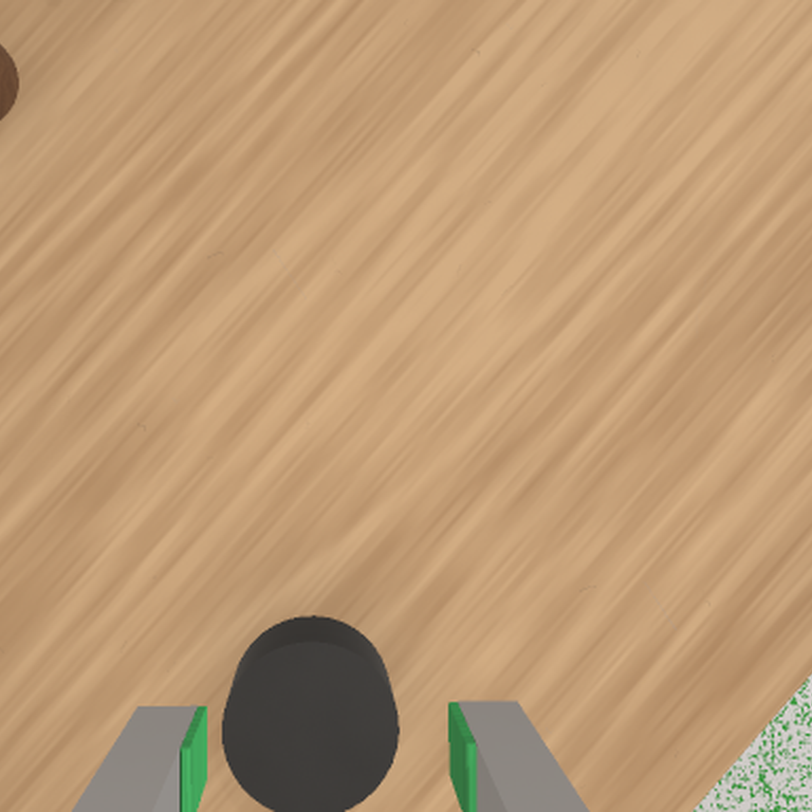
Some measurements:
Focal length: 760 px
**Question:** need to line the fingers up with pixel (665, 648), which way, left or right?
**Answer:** right

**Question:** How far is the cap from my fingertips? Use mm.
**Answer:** approx. 109 mm

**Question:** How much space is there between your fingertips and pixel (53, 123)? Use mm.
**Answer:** approx. 240 mm

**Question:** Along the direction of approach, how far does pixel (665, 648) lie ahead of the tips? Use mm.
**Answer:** approx. 135 mm

